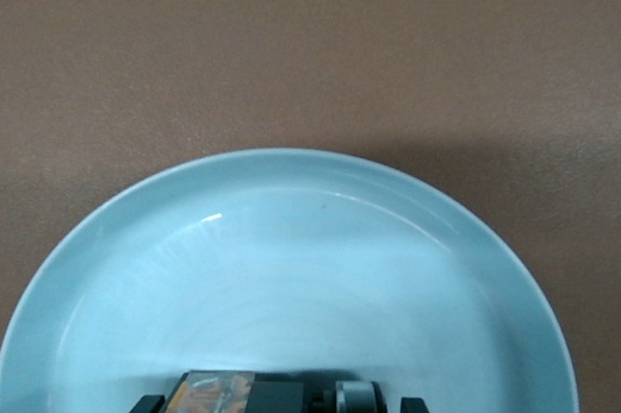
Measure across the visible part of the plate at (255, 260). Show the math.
Actual size ~ 17.0 cm
Opposite edges: (3, 342), (562, 339)
Size in pixels = sqrt((562 - 3)**2 + (342 - 339)**2) = 559 px
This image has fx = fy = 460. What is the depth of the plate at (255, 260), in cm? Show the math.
Depth = focal length * actual size / size in pixels = 460 * 17.0 / 559 = 14.0 cm
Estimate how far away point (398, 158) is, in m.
0.150
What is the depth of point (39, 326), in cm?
14.5
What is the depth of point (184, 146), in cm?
15.0
